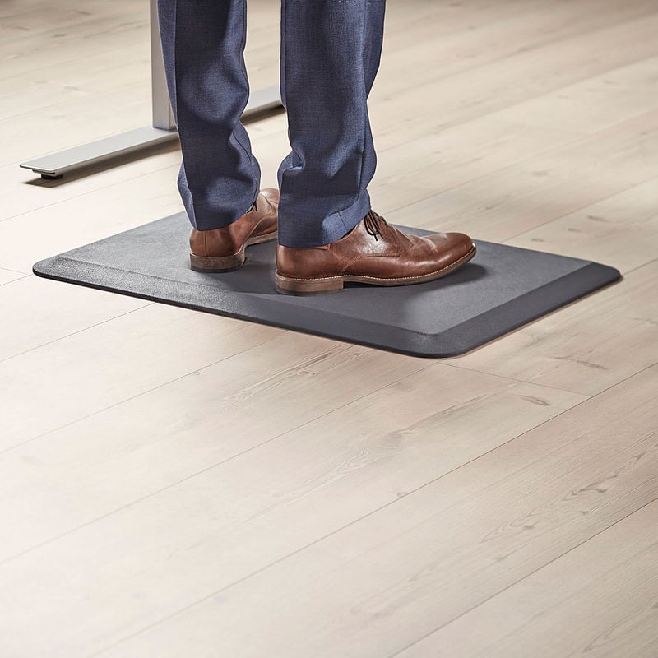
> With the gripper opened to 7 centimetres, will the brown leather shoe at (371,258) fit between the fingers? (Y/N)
N
